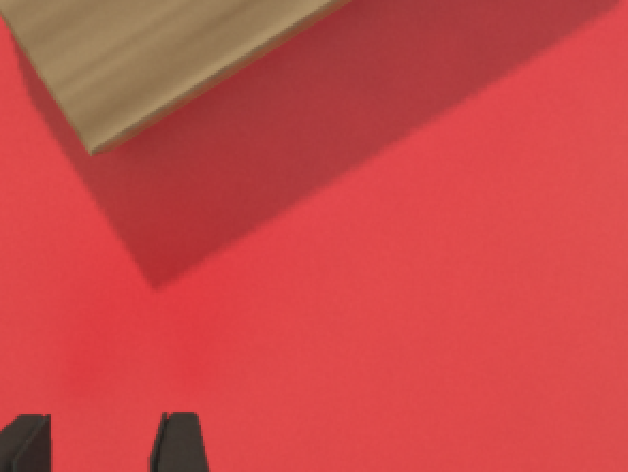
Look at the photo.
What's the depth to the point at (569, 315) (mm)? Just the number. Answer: 199
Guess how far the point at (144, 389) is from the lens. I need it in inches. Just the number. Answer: 7.6
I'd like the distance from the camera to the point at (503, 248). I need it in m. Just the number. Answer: 0.196
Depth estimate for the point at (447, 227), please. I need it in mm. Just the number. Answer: 194
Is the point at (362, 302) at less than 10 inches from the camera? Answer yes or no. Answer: yes
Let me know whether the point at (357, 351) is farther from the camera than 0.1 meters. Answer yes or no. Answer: yes
